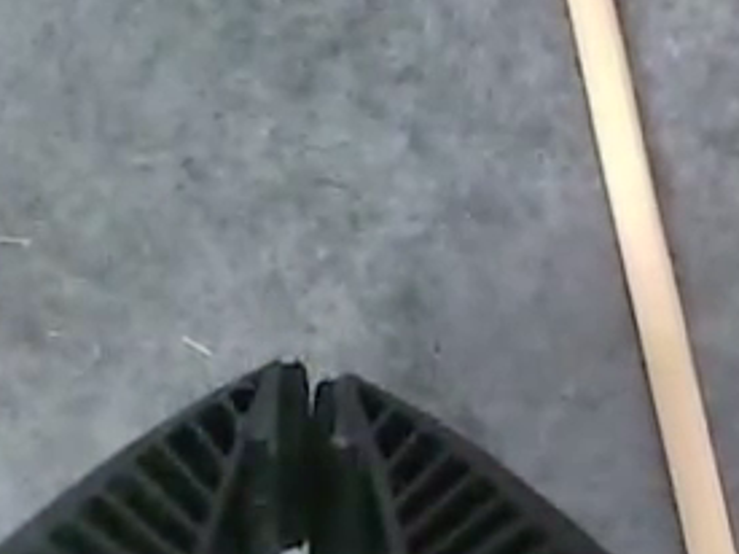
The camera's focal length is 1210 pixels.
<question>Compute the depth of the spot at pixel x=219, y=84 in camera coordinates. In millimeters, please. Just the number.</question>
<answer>152</answer>
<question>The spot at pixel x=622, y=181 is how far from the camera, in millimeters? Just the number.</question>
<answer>149</answer>
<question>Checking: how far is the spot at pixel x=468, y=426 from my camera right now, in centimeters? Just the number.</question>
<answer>15.2</answer>
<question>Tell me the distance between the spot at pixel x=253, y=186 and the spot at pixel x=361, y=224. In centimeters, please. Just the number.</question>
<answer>1.4</answer>
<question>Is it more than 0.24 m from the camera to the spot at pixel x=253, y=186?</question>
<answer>No</answer>
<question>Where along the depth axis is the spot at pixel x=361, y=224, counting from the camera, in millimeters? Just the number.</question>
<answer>152</answer>
